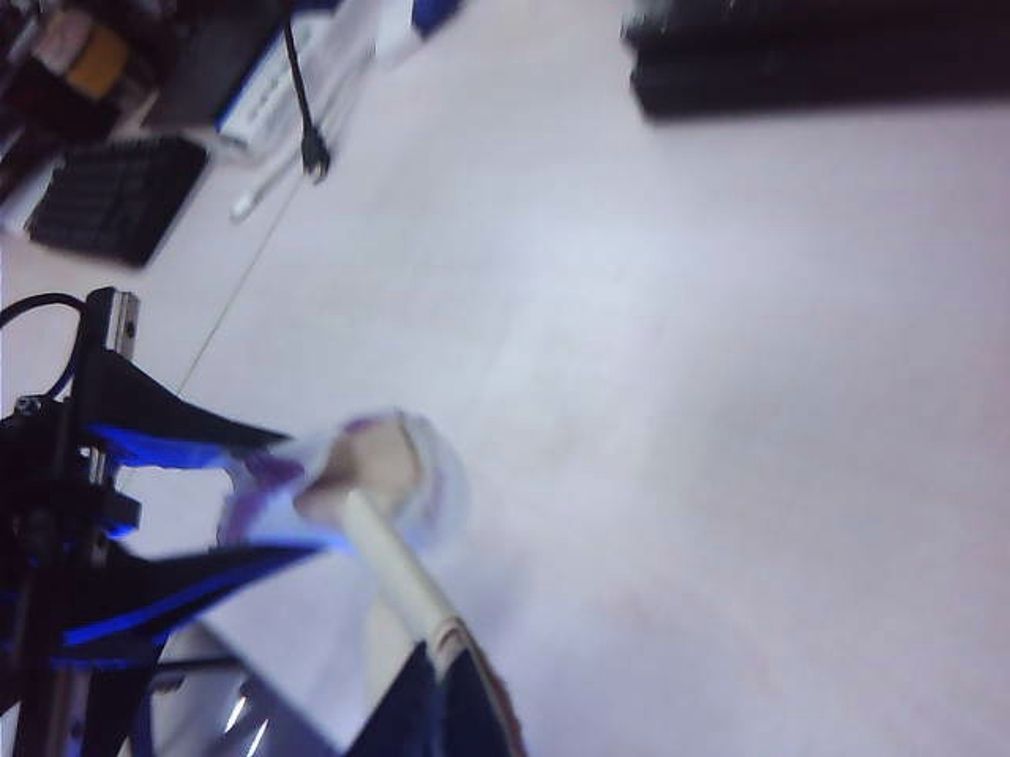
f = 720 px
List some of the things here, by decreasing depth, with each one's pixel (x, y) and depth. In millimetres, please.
black keyboard: [117, 201]; 747 mm
white cable: [341, 100]; 604 mm

